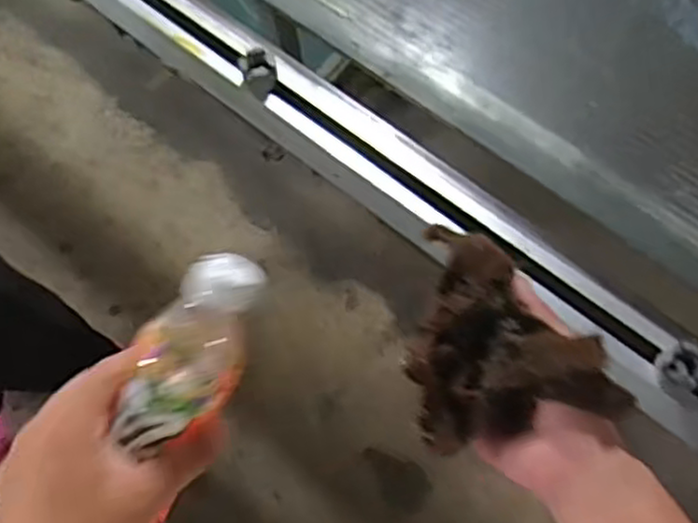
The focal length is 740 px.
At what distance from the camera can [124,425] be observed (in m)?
0.422

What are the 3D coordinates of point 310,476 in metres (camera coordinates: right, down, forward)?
(-0.079, 0.446, 1.539)

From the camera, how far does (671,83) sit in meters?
0.835

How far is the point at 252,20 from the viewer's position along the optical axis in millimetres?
1223

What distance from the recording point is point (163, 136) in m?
1.822

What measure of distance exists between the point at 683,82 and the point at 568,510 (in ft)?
1.899

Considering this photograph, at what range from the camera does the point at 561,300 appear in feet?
2.280

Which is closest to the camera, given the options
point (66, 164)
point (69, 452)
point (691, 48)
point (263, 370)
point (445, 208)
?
point (69, 452)

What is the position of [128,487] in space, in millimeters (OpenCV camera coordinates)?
(-122, 125, 412)

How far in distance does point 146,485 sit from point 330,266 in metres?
1.259

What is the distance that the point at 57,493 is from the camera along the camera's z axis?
397 millimetres

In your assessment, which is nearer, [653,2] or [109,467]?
[109,467]

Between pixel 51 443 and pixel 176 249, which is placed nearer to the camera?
pixel 51 443

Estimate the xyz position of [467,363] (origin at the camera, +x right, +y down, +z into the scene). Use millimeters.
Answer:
(77, 67, 482)

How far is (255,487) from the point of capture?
61.15 inches

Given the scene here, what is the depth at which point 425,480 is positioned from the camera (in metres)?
1.441

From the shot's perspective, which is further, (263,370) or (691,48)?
(263,370)

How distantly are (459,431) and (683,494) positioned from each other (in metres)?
1.161

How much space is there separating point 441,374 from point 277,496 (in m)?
1.153

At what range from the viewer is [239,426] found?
1.581 m

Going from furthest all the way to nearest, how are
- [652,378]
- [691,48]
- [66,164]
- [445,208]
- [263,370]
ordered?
[66,164] → [263,370] → [691,48] → [445,208] → [652,378]

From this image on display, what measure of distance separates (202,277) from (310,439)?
3.981 ft

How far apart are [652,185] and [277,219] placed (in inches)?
42.60
